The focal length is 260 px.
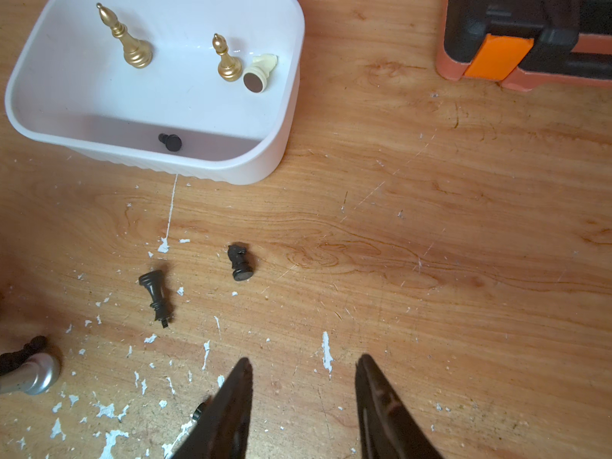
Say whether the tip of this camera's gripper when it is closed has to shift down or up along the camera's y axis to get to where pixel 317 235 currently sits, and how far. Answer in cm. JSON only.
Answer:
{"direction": "up", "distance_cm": 4.4}

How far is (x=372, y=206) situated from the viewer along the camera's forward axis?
0.238m

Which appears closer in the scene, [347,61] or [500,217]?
[500,217]

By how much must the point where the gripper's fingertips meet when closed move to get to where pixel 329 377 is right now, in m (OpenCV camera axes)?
(0.018, 0.063, 0.115)

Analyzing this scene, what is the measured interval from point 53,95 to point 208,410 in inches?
12.86

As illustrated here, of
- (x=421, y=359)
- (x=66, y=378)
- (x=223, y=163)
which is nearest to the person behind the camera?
(x=223, y=163)

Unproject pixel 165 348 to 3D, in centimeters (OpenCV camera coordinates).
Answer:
(-12.3, 9.7, 22.7)

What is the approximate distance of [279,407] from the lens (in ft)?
0.689

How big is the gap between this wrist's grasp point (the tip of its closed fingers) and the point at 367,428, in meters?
0.025

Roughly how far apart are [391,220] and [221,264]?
160mm

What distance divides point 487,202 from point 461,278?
0.070 metres

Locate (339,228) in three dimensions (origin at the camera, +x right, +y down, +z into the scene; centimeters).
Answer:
(3.0, -0.1, 23.6)

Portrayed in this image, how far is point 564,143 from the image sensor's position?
235 mm

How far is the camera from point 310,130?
25.9 centimetres

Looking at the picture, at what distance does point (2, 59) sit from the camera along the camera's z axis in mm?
316

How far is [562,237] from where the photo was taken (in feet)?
0.717

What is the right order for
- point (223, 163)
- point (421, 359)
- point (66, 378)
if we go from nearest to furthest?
point (223, 163) → point (421, 359) → point (66, 378)

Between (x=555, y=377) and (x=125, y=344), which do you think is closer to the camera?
(x=555, y=377)

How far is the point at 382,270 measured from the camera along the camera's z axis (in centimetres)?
22.5

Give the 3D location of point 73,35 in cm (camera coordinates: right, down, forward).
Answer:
(-23.3, -18.1, 25.4)

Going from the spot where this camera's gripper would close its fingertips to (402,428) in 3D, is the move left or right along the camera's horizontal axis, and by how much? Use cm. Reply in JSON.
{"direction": "right", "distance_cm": 2.3}

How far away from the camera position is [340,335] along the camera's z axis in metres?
0.217

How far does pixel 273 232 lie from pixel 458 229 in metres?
0.165

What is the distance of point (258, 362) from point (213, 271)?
3.33 inches

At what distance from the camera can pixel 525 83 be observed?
0.759 feet

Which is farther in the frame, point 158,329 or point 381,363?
point 158,329

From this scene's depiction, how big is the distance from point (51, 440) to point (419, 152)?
1.310 ft
